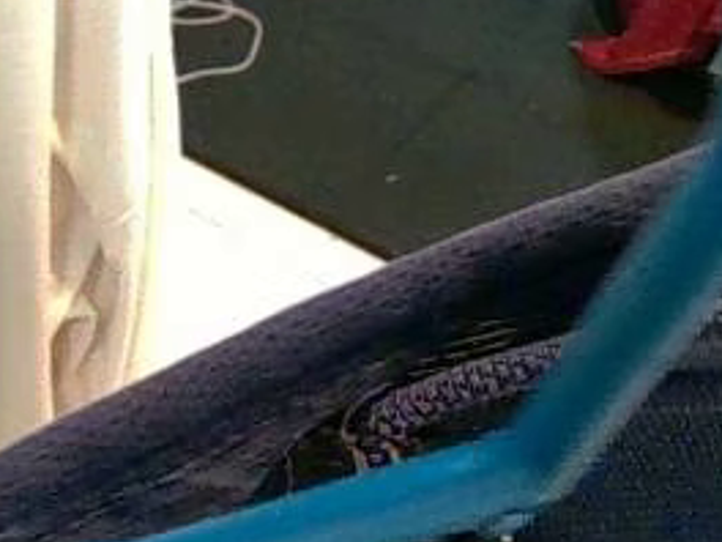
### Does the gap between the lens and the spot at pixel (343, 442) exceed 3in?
Yep.

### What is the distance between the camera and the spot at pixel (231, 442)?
3.6in.

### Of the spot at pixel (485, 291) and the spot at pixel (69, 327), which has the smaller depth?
The spot at pixel (485, 291).

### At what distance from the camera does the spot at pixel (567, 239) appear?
3.5in.

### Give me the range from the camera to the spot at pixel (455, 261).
3.6in.

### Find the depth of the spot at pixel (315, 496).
3.1in.

